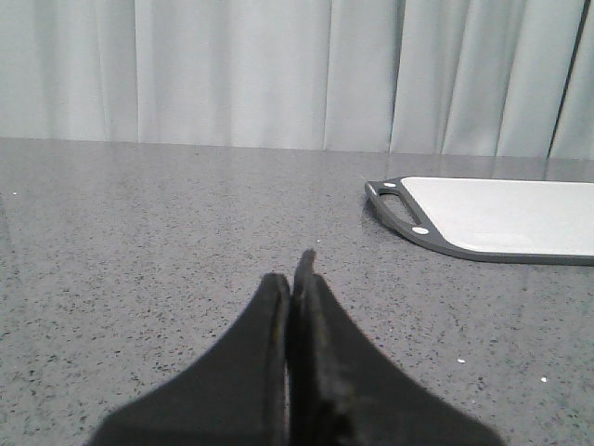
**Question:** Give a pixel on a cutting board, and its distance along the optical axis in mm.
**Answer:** (501, 216), 484 millimeters

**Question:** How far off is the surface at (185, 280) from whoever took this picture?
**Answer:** 342 millimeters

